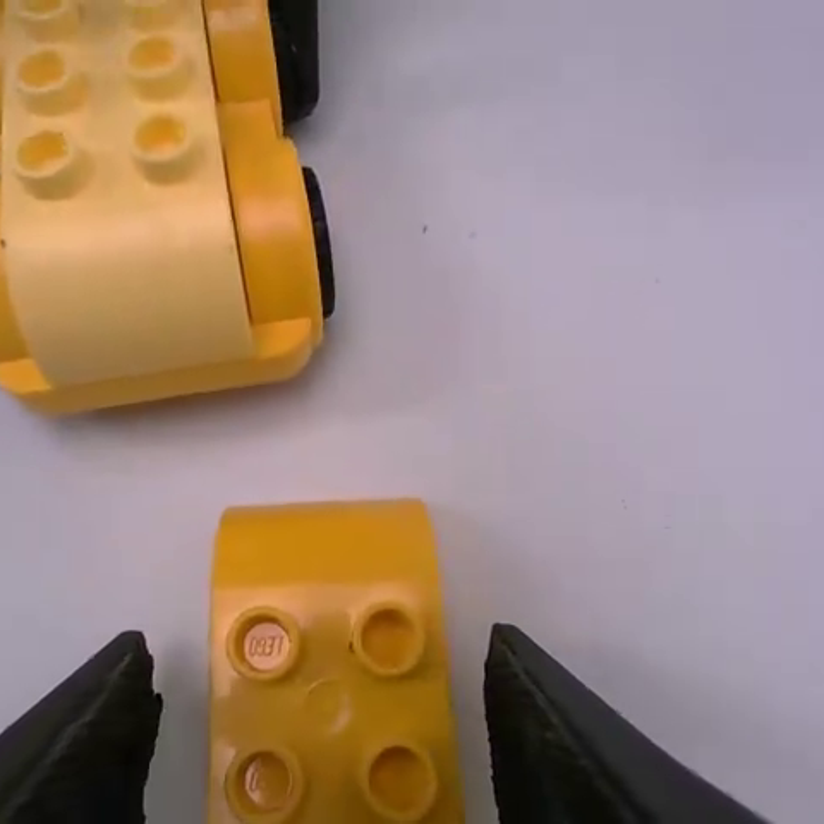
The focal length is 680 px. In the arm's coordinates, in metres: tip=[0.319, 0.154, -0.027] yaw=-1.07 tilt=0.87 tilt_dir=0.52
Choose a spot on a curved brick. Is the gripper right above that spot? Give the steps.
Curved brick: at (328, 567)
Going straight down, the gripper lands at: (321, 666)
Error right in the picture ≈ 0.002 m
Error up in the picture ≈ 0.012 m
Picture right, in the arm's axes = (cos(yaw), sin(yaw)) = (cos(-1.07), sin(-1.07)) = (0.480, -0.877)
Picture up, in the arm's axes = (-sin(yaw), cos(yaw)) = (0.877, 0.480)
Move = error right · picture right + error up · picture up = 0.002 · (0.480, -0.877) + 0.012 · (0.877, 0.480) = (0.011, 0.004) m
Goal = tip + move = (0.319, 0.154) + (0.011, 0.004) = (0.330, 0.158) m
Length of the move = √(0.011² + 0.004²) = 0.012 m
Lined up (within 0.02 m)? 0.012 < 0.02, so yes
